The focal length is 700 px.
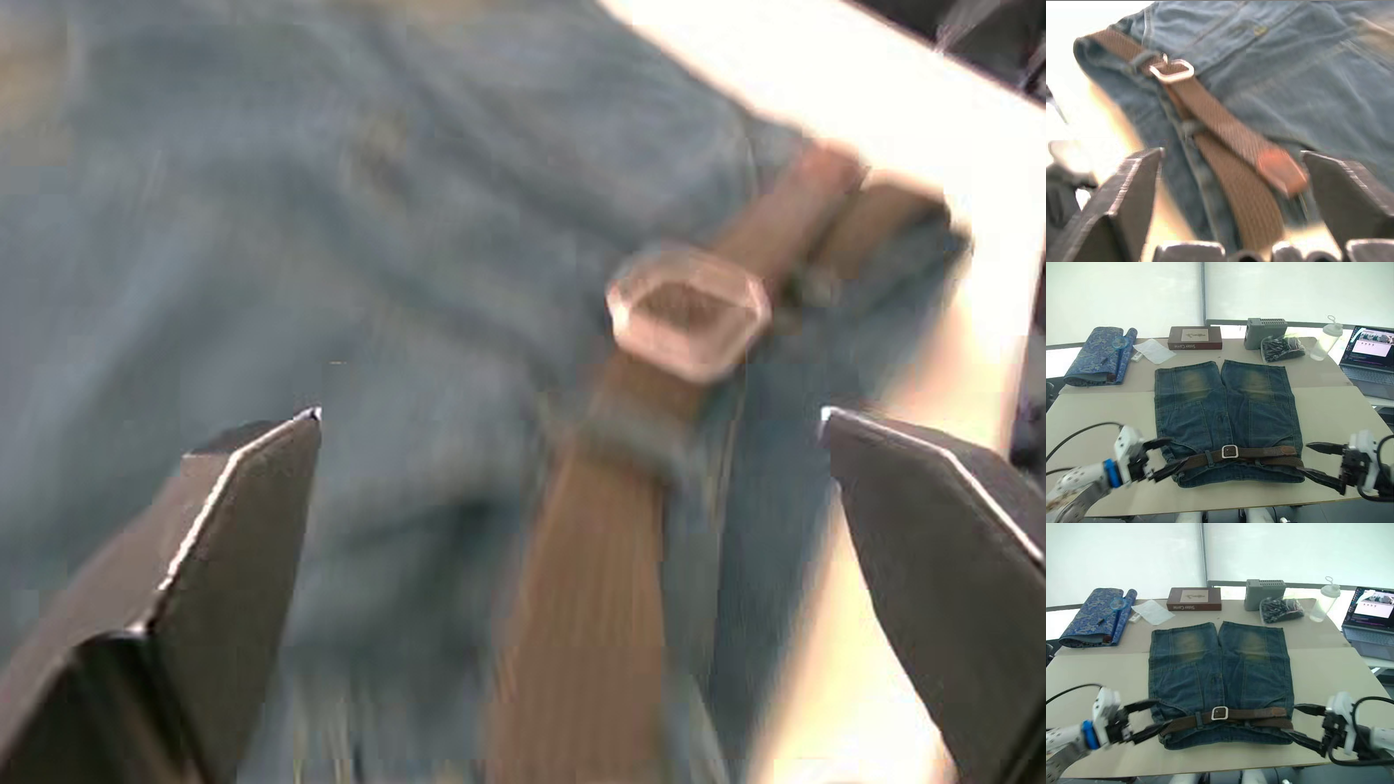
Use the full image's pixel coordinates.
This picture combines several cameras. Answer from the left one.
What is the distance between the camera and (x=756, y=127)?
0.369 metres

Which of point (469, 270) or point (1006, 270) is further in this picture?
point (1006, 270)

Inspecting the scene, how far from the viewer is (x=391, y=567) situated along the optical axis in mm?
162

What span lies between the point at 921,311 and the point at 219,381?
0.270 meters

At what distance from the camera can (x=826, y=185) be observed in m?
0.307

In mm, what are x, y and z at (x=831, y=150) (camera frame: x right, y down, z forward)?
(146, -114, 329)

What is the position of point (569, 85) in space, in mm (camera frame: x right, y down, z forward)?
(25, -161, 365)

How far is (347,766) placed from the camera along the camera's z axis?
0.142 m

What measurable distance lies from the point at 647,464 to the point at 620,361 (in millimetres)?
37

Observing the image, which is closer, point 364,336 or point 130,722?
point 130,722

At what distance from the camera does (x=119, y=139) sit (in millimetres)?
240

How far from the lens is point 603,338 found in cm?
23.0

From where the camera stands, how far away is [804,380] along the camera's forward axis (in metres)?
0.246

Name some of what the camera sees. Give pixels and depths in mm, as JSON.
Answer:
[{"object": "buckle", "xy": [687, 310], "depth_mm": 231}]

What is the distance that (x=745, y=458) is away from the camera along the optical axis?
0.218m

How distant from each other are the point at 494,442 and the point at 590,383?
0.132 feet

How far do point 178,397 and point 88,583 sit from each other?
0.423ft

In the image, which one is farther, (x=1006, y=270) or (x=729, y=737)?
(x=1006, y=270)
